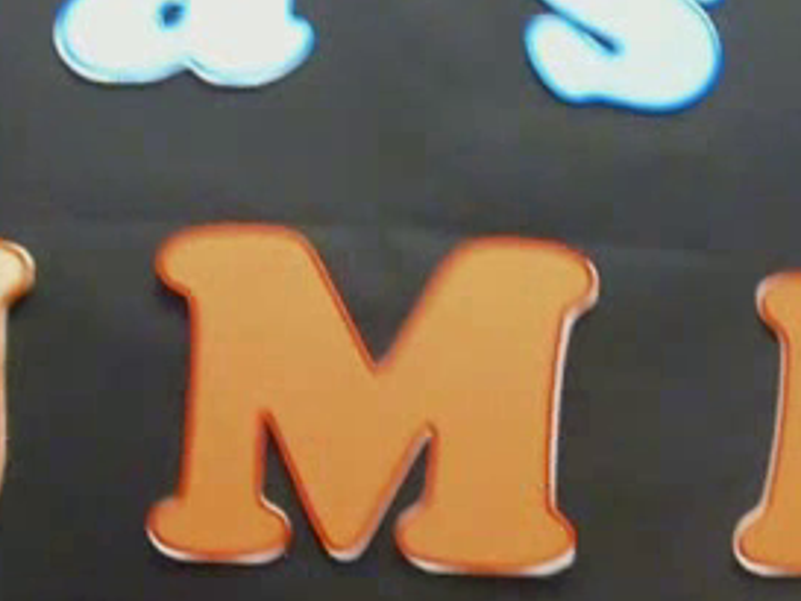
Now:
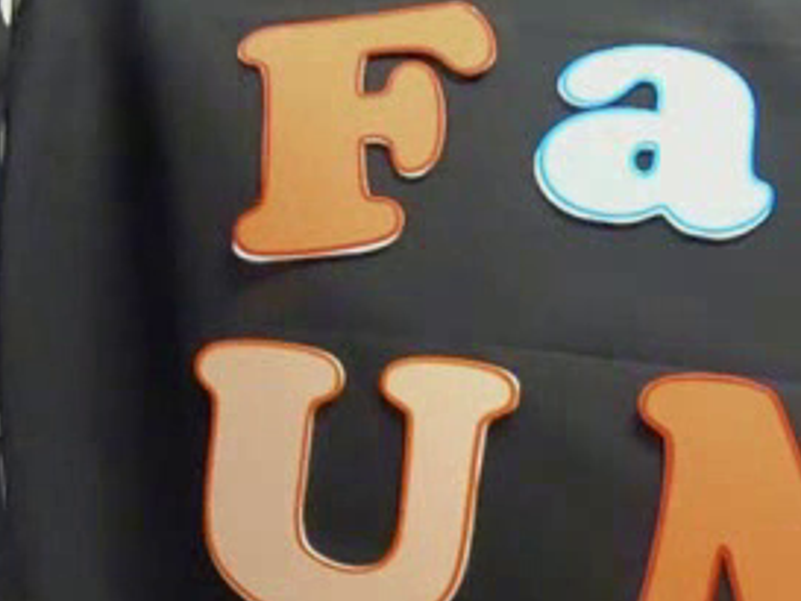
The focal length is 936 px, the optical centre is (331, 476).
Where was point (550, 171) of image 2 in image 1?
[71, 38]
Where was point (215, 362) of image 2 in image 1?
out of view
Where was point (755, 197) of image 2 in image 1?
[293, 39]
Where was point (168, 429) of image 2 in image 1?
out of view
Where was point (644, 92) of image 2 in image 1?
out of view
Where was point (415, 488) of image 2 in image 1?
out of view
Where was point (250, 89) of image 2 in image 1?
out of view
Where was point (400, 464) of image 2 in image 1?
out of view
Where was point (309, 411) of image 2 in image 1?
out of view
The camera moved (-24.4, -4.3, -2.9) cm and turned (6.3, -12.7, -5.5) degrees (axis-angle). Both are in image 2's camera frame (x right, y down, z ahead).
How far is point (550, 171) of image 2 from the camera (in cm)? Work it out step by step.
Match in image 1: (71, 38)
Lens distortion: too large to triangulate
Estimated depth ≈ 88.3 cm
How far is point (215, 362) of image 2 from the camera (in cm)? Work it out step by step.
Match in image 1: out of view, so can't triangulate
Estimated depth ≈ 97.5 cm
